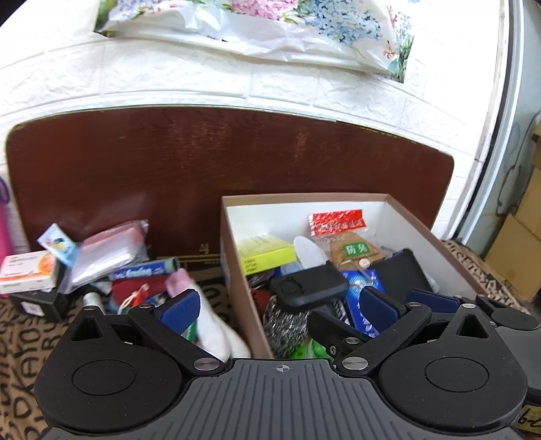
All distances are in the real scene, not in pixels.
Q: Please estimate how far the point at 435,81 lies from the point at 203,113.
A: 47 cm
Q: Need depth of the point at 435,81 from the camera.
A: 39 cm
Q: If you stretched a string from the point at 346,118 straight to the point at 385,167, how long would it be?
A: 11 cm
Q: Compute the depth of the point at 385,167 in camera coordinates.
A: 41 cm
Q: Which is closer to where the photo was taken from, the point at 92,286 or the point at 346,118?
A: the point at 92,286
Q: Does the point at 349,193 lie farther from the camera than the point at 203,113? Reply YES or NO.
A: YES
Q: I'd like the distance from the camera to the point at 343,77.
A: 33 cm
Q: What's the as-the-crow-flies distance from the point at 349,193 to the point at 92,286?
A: 43 cm
